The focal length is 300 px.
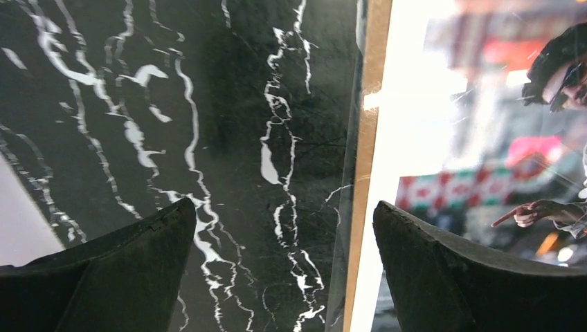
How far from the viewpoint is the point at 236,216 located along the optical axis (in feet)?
0.622

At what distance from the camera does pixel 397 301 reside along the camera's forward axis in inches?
4.63

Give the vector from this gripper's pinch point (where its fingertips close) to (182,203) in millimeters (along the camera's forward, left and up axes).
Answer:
(-13, 46, 2)

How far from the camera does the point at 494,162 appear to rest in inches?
6.55

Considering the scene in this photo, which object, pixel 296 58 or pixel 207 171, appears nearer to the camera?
pixel 296 58

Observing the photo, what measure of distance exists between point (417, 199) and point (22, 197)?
24.0 centimetres

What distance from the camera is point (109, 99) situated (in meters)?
0.150

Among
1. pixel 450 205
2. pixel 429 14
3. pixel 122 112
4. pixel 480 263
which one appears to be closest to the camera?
pixel 480 263

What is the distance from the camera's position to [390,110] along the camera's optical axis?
15.2cm

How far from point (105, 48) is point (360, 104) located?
0.125 metres

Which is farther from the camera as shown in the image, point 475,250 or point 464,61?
point 464,61

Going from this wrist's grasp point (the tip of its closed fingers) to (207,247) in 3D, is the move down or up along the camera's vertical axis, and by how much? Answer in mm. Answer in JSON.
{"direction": "down", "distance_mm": 36}

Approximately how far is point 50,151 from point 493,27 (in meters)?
0.234

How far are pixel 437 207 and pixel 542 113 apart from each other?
2.83 inches

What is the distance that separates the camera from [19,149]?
0.164m

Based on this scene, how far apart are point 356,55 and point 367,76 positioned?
1.1 centimetres

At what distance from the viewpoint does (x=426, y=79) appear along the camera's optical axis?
144mm

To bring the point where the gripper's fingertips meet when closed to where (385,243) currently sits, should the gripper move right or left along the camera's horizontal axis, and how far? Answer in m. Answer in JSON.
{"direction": "right", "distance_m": 0.046}

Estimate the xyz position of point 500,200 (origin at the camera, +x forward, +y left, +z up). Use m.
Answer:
(0.180, -0.129, -0.019)

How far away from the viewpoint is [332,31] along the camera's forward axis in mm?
135

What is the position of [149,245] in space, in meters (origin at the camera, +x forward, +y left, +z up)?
(0.101, 0.047, -0.026)

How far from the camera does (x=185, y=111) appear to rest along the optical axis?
15.4cm

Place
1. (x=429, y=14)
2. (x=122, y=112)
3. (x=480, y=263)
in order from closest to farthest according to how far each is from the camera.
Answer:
1. (x=480, y=263)
2. (x=429, y=14)
3. (x=122, y=112)

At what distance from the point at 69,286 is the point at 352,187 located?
0.142m

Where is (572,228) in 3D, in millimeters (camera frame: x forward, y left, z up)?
(191, -183, -38)

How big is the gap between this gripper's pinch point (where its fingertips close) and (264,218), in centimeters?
4.5

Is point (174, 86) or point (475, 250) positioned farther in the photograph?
point (174, 86)
